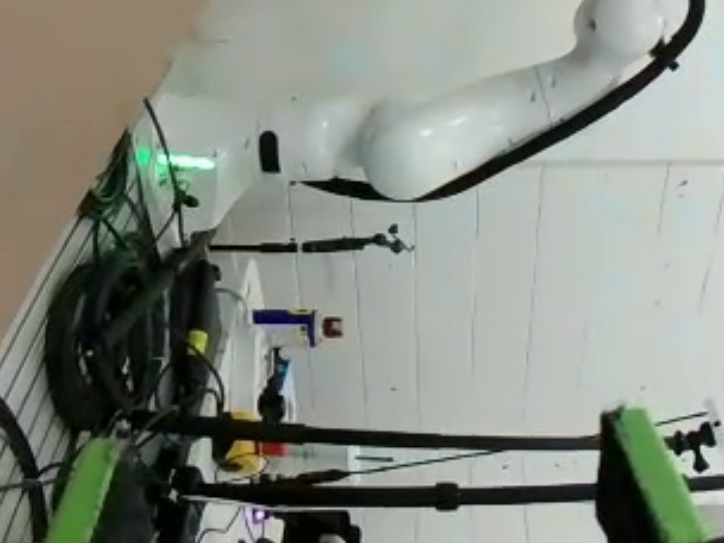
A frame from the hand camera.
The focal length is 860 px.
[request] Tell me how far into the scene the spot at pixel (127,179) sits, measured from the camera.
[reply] 102.1 cm.
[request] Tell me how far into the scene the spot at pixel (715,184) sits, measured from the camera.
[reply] 229.6 cm.
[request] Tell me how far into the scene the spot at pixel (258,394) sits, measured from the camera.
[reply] 135.4 cm.
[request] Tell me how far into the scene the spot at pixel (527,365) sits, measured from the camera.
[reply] 279.5 cm.
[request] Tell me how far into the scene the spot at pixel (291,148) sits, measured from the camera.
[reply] 109.8 cm.
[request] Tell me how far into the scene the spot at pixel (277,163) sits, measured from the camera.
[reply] 110.8 cm.
